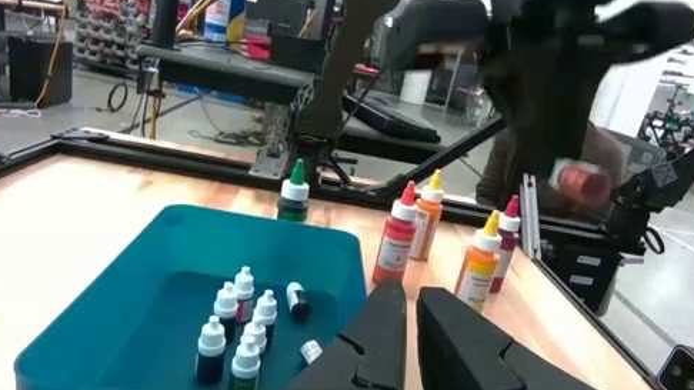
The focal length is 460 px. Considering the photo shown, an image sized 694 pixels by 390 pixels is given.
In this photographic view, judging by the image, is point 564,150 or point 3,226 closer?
point 564,150

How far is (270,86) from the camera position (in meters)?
1.749

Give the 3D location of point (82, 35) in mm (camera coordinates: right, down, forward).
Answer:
(-2393, -1442, 4393)

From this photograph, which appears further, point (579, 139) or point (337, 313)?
point (337, 313)

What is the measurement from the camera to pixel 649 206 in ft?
3.360

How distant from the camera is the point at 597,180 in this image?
0.251 meters

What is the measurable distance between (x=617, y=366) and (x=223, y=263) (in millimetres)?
485

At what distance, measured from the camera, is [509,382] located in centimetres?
5.9

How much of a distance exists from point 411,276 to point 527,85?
1.511ft

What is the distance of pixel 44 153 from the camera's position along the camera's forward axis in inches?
34.56

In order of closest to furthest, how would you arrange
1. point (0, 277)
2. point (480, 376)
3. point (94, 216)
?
1. point (480, 376)
2. point (0, 277)
3. point (94, 216)

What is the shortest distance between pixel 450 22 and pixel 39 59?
444.8cm

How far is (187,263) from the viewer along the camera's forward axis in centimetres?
56.4

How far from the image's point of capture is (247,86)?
174.4 centimetres

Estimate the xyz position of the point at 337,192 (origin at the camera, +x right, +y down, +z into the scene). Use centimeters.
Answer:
(-1.8, -0.5, 100.7)

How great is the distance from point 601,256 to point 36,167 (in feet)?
3.817

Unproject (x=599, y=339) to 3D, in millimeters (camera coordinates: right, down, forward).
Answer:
(329, 188, 572)

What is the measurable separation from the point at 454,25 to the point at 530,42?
0.042 metres

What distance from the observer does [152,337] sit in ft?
1.424

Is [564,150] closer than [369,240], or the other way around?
[564,150]

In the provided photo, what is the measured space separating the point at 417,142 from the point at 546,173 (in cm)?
131.2

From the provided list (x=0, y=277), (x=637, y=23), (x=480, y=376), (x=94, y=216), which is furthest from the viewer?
(x=94, y=216)

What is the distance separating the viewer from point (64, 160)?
2.870 ft
